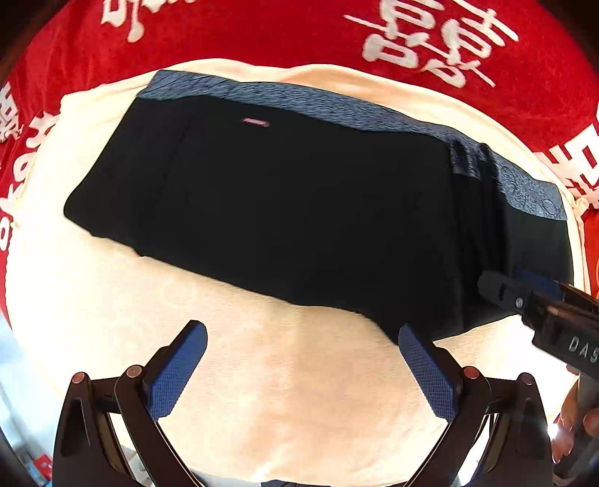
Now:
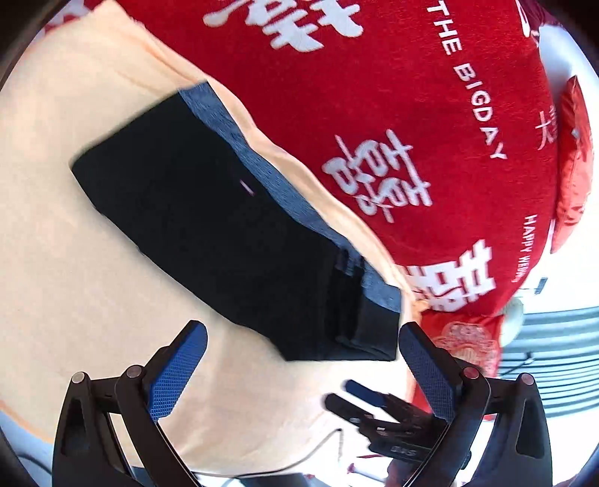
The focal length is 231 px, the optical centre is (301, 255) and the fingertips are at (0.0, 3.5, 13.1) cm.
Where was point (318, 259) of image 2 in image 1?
[421, 167]
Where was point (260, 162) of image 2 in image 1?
[259, 87]
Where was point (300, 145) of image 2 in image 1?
[316, 50]
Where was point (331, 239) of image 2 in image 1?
[426, 132]
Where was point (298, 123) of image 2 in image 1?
[291, 31]
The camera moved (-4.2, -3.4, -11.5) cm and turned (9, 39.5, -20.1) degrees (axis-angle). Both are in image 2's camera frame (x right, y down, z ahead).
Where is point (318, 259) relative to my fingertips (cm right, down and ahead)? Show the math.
Match in image 1: (421, 167)
Lens distortion: too large to triangulate
Depth by eye ≈ 33.8 cm
Right of the camera = (x − centre x) × depth / focal length = (318 − 301) × 33.8 / 231 = 2.5 cm
Down from the camera = (y − centre y) × depth / focal length = (259 − 255) × 33.8 / 231 = 0.6 cm
From the fingertips = (right, down, depth) − fingertips = (2.5, 0.6, 33.8) − (0.0, 3.5, 13.1) = (2.5, -2.9, 20.7) cm
Between the fingers? no
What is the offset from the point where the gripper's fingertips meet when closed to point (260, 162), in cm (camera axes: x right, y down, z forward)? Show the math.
Match in image 1: (259, 87)
Lens distortion: too large to triangulate
Depth by eye ≈ 28.2 cm
Right of the camera ≈ -5.5 cm
Down from the camera ≈ -12.3 cm
From the fingertips = (right, down, depth) − fingertips = (-5.5, -12.3, 28.2) − (0.0, 3.5, 13.1) = (-5.5, -15.8, 15.1) cm
Between the fingers? no
